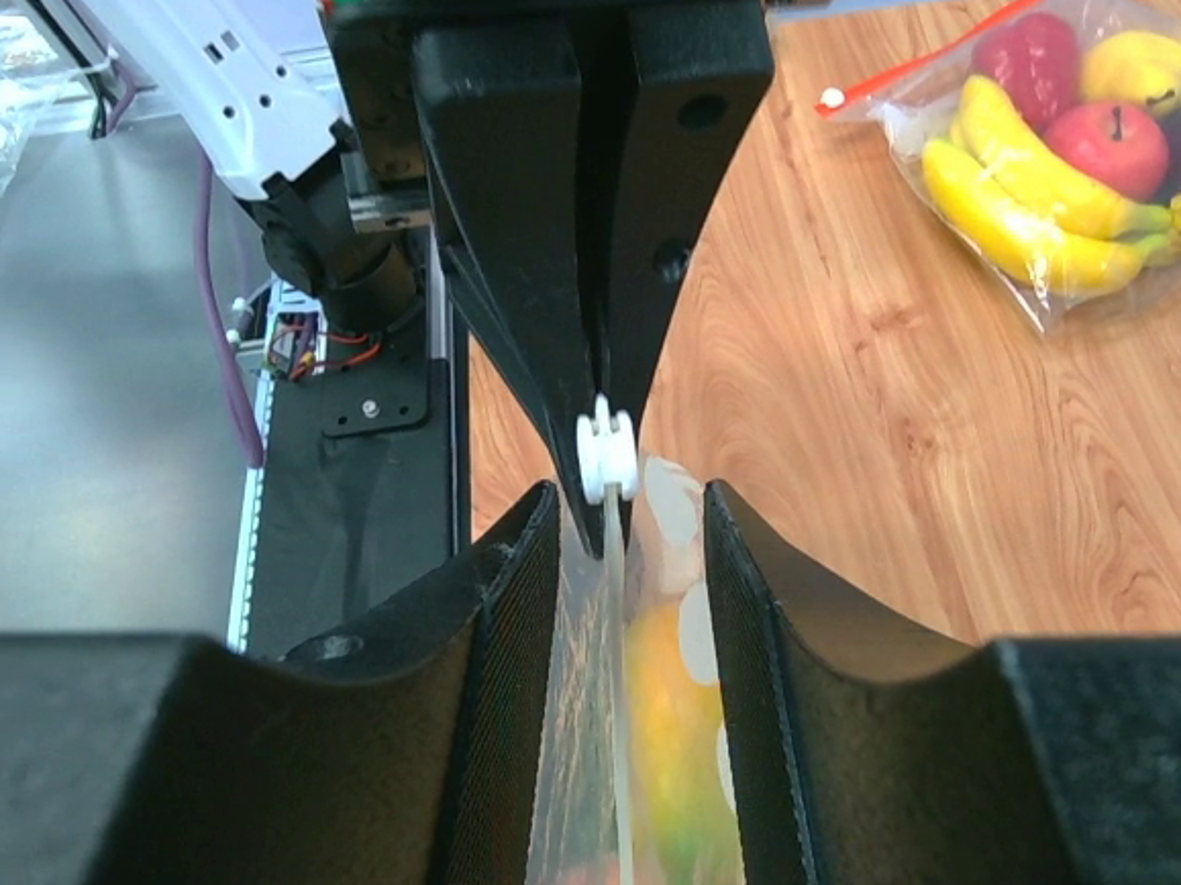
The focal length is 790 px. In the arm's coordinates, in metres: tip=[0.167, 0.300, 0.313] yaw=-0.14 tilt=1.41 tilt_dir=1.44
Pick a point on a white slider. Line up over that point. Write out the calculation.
White slider: at (608, 443)
Where the gripper would land: (674, 741)
Error right in the image ~ -0.005 m
Error up in the image ~ 0.015 m
Image right, in the arm's axes = (cos(yaw), sin(yaw)) = (cos(-0.14), sin(-0.14)) = (0.990, -0.140)
Image up, in the arm's axes = (-sin(yaw), cos(yaw)) = (0.140, 0.990)
Move = error right * image right + error up * image up = -0.005 * (0.990, -0.140) + 0.015 * (0.140, 0.990) = (-0.003, 0.016) m
Goal = tip + move = (0.167, 0.300) + (-0.003, 0.016) = (0.164, 0.316) m
Distance to move = sqrt((-0.003)**2 + 0.016**2) = 0.016 m
Lined up before the move (within 0.02 m)? 0.016 < 0.02, so yes
